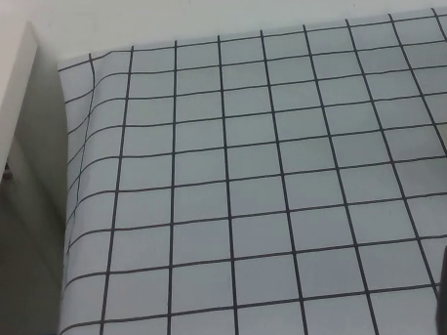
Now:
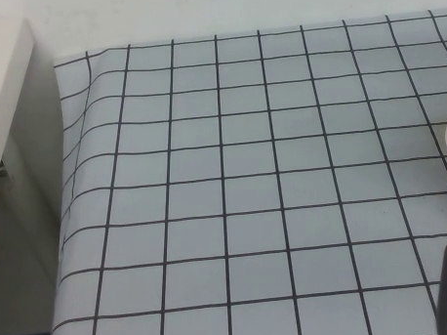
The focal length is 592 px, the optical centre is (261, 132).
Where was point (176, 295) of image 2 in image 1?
[182, 298]
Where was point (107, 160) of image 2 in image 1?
[112, 163]
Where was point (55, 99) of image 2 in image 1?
[59, 102]
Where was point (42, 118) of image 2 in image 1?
[46, 121]
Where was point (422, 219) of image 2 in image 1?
[428, 219]
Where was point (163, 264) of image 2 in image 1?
[169, 267]
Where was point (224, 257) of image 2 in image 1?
[230, 260]
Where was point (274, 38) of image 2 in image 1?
[278, 39]
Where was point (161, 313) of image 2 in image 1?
[168, 316]
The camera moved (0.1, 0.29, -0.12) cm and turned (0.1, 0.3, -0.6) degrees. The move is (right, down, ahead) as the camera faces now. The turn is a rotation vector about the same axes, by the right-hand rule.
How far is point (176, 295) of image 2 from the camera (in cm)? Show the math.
Same point in image 1: (182, 298)
Lens distortion: small
Corrected for the turn = (182, 298) rotated by (-0.1, -0.3, 0.6) degrees = (177, 298)
Parallax in y = 298 - 295 = 3 px, too small to triangulate
Depth by eye ≈ 47.4 cm
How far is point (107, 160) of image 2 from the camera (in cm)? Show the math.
Same point in image 1: (112, 163)
Lens distortion: small
Corrected for the turn = (112, 163) rotated by (-0.1, -0.3, 0.6) degrees = (108, 162)
Parallax in y = 162 - 160 = 2 px, too small to triangulate
Depth by eye ≈ 59.0 cm
